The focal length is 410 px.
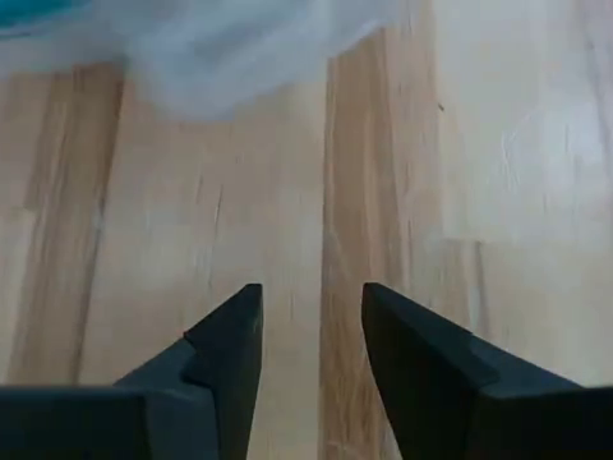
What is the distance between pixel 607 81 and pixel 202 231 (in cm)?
19.0

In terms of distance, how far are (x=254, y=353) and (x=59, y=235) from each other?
2.87 inches

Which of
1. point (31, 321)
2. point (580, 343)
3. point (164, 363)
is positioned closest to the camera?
point (164, 363)

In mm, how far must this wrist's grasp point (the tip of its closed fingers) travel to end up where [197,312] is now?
39

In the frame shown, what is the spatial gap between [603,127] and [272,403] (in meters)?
0.179

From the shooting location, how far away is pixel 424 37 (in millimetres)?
169

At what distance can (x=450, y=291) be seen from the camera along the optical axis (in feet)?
0.488

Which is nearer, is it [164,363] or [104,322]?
[164,363]

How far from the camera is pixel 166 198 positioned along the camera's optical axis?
0.423 ft

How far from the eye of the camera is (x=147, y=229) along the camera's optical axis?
12.5 cm

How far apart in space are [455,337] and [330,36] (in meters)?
0.125

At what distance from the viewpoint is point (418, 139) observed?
15.8cm

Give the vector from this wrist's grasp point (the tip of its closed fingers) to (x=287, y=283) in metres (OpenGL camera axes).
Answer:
(-0.009, 0.003, -0.024)

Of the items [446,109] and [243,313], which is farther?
[446,109]

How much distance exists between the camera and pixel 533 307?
156mm

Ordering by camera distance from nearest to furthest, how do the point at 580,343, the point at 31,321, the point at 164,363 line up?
the point at 164,363 < the point at 31,321 < the point at 580,343

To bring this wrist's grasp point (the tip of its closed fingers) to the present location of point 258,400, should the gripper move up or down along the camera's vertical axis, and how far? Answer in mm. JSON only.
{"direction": "down", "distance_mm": 32}

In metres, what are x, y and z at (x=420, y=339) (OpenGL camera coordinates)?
(0.020, -0.020, -0.075)

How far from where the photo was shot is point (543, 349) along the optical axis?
15.4cm

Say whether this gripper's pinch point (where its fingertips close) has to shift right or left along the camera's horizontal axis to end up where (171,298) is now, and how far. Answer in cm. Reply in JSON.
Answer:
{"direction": "left", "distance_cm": 4.4}

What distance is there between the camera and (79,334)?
4.48 inches

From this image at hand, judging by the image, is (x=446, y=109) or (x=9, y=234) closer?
(x=9, y=234)

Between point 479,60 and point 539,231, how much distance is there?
0.241ft

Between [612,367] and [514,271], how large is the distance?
0.166 feet

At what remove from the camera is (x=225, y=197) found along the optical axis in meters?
0.135

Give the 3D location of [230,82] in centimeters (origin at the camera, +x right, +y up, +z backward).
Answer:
(-2.7, 5.1, -14.3)

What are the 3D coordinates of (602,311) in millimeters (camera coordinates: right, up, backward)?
(113, -31, -164)
